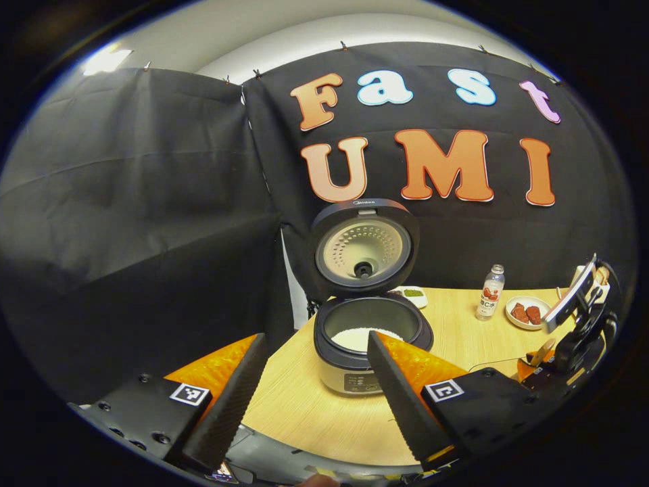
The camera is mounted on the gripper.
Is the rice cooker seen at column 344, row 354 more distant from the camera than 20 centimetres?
yes
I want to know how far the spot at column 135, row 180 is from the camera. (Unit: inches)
approx. 18.3 inches
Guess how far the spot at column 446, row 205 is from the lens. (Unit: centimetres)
approx. 69.4 centimetres
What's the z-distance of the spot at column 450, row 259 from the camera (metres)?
approx. 0.743 metres
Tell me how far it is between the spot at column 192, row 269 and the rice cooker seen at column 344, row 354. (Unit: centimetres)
approx. 62.5 centimetres
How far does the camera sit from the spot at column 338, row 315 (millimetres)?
approx. 475 millimetres
